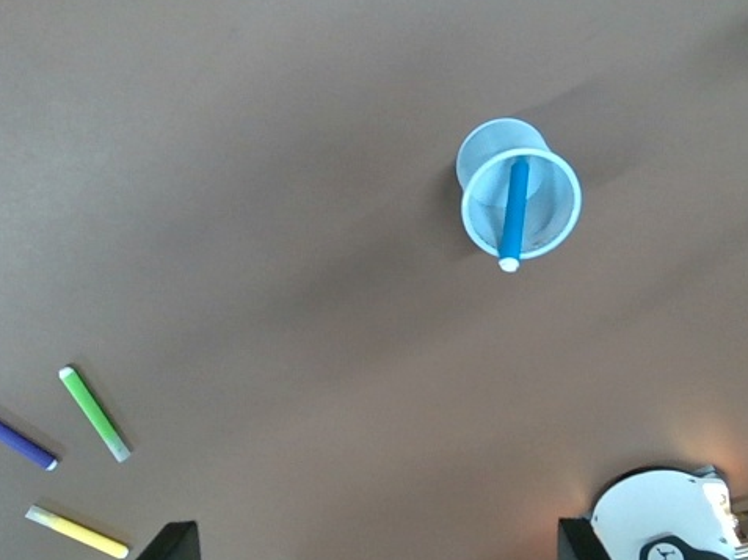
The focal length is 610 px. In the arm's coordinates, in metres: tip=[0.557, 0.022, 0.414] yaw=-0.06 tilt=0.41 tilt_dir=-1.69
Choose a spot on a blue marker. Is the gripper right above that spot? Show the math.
Blue marker: pixel (511, 243)
Going straight down, the gripper lands at: (412, 132)
Gap right in the picture ≈ 0.079 m
Gap up in the picture ≈ -0.061 m
Picture right, in the arm's axes = (cos(yaw), sin(yaw)) = (cos(-0.06), sin(-0.06)) = (0.998, -0.060)
Picture up, in the arm's axes = (-sin(yaw), cos(yaw)) = (0.060, 0.998)
Move = gap right × picture right + gap up × picture up = 0.079 × (0.998, -0.060) + (-0.061) × (0.060, 0.998) = (0.075, -0.066) m
Target = tip + move = (0.557, 0.022) + (0.075, -0.066) = (0.632, -0.044) m
Length of the move = √(0.075² + (-0.066)²) = 0.100 m
Lined up (within 0.02 m)? 0.100 ≥ 0.02, so no
